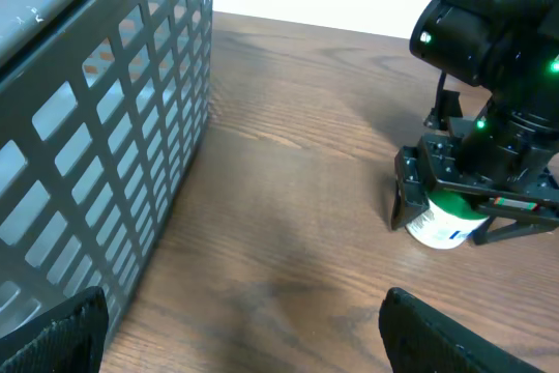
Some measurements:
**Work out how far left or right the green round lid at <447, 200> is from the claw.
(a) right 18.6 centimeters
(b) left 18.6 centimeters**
a

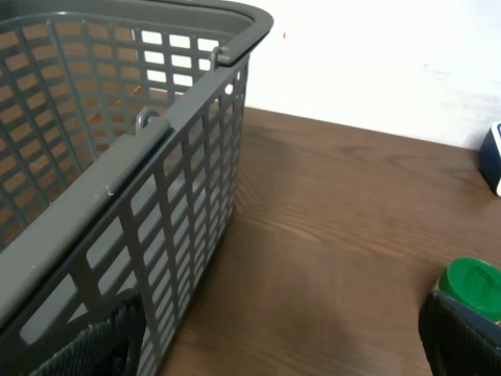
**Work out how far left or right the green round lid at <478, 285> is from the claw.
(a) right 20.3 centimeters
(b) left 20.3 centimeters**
a

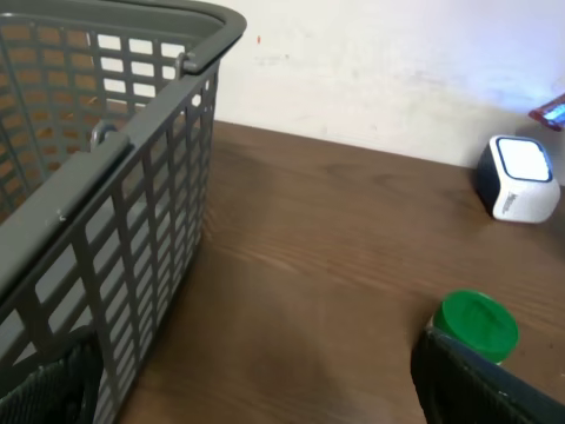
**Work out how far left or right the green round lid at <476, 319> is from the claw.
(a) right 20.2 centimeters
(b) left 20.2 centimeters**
a

